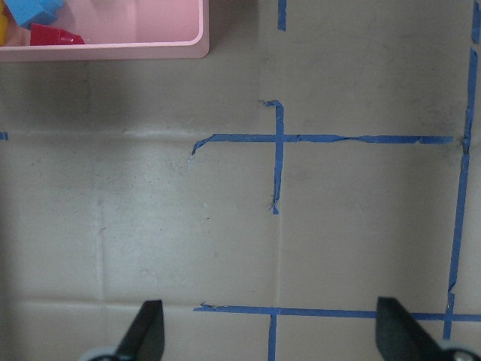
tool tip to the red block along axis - 288 millimeters
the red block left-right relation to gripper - left
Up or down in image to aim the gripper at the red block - up
